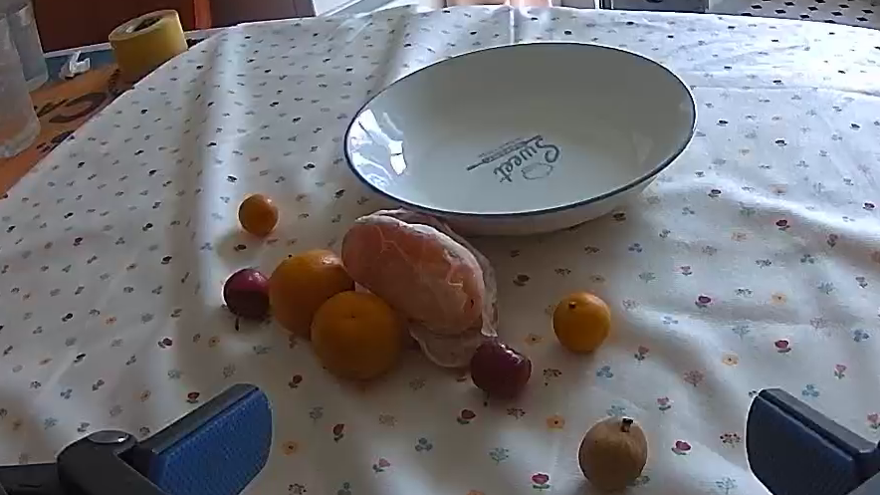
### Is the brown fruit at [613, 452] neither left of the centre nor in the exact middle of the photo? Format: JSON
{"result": "yes"}

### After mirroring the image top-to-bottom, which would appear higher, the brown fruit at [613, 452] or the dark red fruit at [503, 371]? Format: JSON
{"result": "the brown fruit"}

